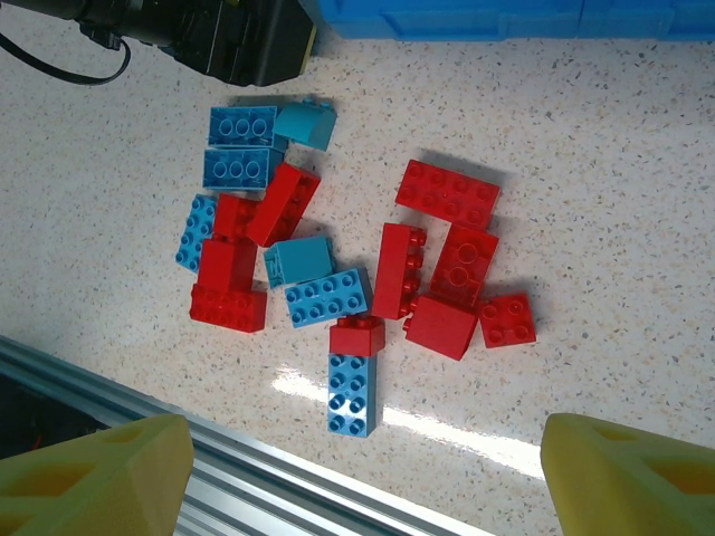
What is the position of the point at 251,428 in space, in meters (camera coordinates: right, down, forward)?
(-0.093, 0.136, 0.379)

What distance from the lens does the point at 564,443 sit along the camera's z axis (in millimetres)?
84

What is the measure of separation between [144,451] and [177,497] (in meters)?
0.020

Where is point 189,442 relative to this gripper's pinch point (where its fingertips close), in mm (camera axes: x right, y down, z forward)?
(-38, 2, 2)

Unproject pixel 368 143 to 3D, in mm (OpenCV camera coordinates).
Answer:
(7, -97, 329)

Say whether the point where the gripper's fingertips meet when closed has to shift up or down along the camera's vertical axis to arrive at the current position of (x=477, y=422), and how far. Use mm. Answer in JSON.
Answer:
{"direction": "down", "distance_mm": 71}

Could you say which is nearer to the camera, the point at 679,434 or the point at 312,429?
the point at 679,434

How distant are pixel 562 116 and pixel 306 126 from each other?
172mm

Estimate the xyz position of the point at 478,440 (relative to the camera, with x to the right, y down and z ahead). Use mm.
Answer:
(84, 118, 307)

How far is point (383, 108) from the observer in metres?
0.323

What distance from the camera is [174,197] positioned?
0.401m

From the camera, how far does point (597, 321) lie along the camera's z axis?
27.6 cm

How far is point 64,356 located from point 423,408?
39.6 cm

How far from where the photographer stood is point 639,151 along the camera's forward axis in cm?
26.4

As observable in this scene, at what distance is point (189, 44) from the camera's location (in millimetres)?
266

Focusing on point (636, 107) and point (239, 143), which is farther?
point (239, 143)

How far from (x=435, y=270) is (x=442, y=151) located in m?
0.087

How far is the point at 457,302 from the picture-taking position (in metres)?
0.287

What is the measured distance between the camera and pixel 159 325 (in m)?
0.415

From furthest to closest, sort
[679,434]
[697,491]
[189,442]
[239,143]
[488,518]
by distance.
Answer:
[239,143], [488,518], [679,434], [189,442], [697,491]

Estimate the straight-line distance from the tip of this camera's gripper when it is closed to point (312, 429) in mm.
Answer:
283

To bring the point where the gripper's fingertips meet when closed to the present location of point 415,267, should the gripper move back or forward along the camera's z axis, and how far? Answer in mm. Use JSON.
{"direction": "forward", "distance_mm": 204}

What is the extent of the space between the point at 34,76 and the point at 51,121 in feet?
0.189

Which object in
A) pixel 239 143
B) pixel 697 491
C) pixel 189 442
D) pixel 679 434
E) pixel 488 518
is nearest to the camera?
pixel 697 491

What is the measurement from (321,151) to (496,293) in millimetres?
171

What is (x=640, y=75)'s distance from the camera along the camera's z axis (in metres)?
0.262

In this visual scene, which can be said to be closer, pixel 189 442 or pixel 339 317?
pixel 189 442
